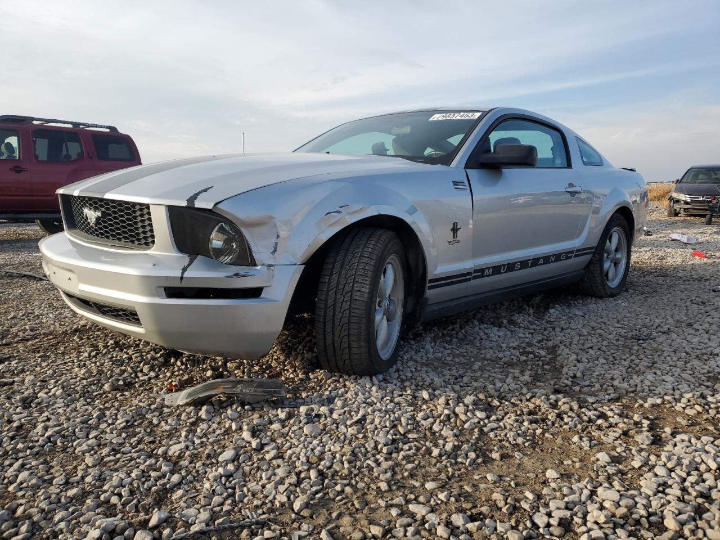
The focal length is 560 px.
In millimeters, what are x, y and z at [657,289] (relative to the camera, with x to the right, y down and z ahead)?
(2799, 182, 5305)

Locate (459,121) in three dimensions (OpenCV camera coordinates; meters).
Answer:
(0.65, -0.97, 3.70)

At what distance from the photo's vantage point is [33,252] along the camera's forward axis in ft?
25.0

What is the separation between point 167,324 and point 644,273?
5.59 m

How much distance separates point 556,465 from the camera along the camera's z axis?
2.07 m

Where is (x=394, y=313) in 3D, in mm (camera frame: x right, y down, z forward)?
(185, 233, 3021)

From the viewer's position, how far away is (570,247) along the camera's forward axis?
431 cm

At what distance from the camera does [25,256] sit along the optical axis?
23.6ft

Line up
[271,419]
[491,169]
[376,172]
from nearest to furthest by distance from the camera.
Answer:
[271,419] → [376,172] → [491,169]

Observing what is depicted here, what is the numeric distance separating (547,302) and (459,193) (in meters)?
1.97

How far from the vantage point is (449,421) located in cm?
241

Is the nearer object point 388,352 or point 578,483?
point 578,483

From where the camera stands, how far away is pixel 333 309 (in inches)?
102

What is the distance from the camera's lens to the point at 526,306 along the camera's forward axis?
4559mm

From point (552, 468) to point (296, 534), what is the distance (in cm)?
97

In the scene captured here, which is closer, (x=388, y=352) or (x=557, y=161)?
(x=388, y=352)

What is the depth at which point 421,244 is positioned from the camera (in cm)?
301

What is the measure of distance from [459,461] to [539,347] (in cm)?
165

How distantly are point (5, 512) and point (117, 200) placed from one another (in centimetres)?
132

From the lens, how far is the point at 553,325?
13.2 feet

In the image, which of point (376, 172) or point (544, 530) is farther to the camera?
point (376, 172)

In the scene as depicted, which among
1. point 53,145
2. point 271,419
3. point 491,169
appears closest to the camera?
point 271,419

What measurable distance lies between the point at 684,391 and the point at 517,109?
2.23 m
